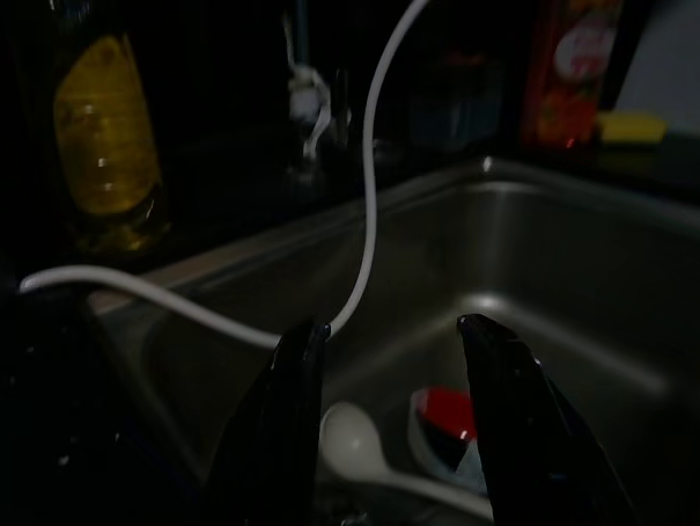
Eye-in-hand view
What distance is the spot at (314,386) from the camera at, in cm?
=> 8.7
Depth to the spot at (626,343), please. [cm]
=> 52.7
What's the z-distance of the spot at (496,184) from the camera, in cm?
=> 57.7
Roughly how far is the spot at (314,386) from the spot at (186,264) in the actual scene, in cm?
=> 33.1
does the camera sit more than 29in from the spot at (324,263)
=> No.
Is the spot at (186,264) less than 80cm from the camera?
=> Yes.
